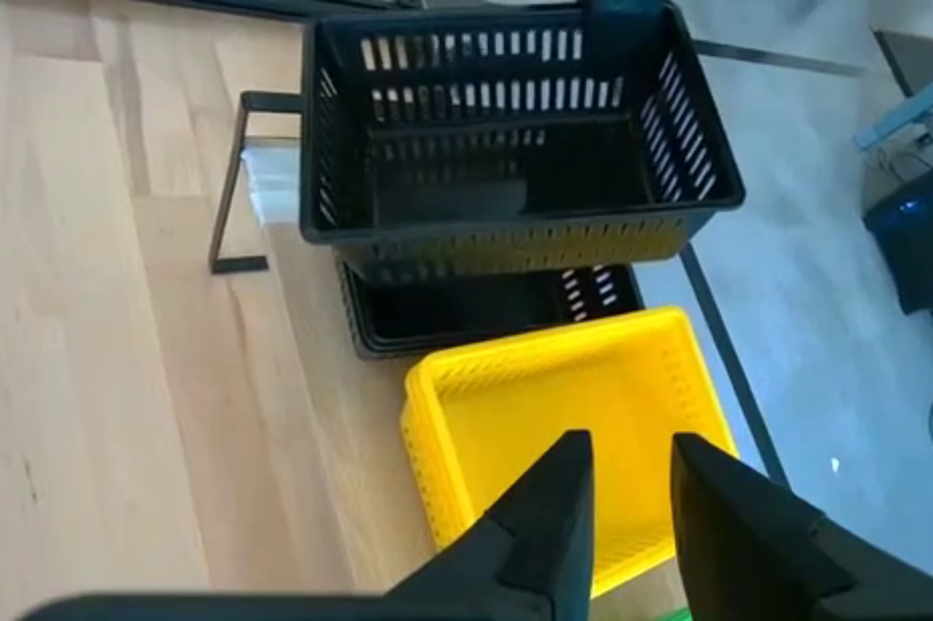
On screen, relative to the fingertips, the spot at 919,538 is lower.
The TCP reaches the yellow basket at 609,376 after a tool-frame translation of 1.3 cm right, 7.7 cm down and 23.1 cm forward.
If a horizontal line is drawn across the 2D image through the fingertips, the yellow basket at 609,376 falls above it.
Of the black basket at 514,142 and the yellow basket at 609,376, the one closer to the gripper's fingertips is the yellow basket.
